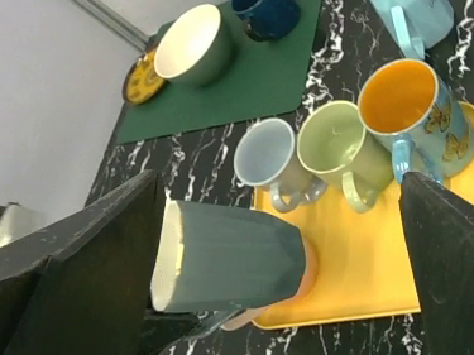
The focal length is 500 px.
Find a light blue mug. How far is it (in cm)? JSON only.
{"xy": [415, 12], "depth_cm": 58.7}
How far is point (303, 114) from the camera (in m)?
0.708
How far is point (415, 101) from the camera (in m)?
0.525
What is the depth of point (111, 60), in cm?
108.1
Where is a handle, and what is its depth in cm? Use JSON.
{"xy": [362, 202], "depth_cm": 49.5}
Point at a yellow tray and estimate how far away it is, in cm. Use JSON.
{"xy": [364, 281], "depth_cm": 52.4}
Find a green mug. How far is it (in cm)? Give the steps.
Location: (336, 148)
Edges: (308, 117), (387, 185)
Size in pixels = √((387 - 308)² + (185 - 117)²) = 104 px
True size ≈ 11.6 cm
Depth = focal length · true size / size in pixels = 500 · 11.6 / 104 = 55.8 cm
